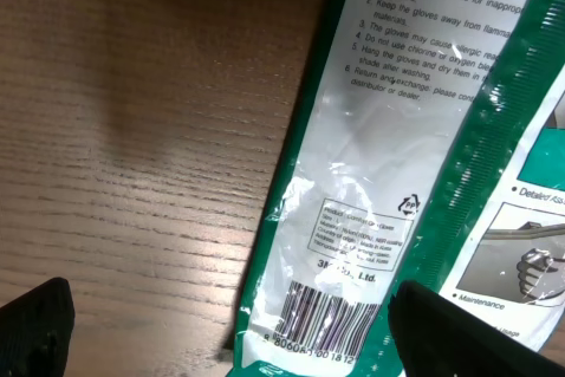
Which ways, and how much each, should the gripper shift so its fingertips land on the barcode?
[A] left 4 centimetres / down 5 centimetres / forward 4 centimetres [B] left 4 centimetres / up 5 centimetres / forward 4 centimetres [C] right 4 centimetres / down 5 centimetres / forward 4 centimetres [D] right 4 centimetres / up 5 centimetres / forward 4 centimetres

[C]

